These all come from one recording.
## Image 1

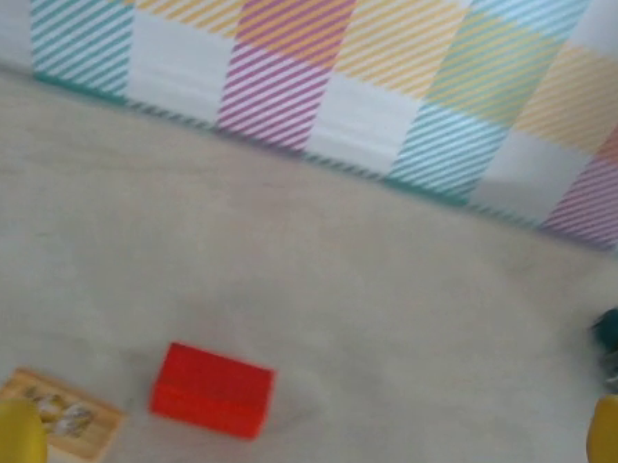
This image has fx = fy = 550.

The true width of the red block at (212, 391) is 38 mm.
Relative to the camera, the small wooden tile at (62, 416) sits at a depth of 266 mm.
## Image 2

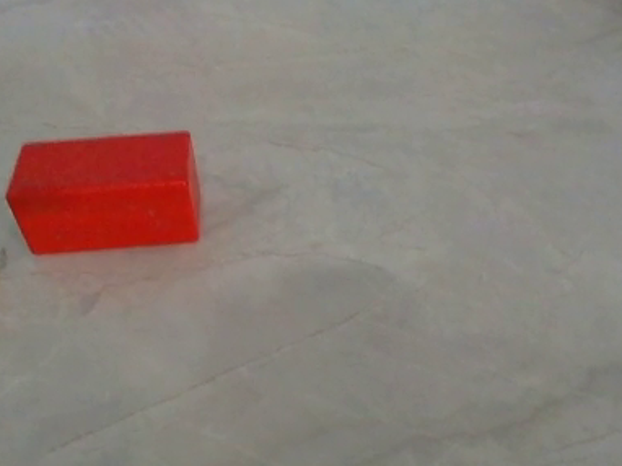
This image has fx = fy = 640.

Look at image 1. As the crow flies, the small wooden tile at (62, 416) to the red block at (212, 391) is 73 mm.
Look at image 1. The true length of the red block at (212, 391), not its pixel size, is 60 mm.
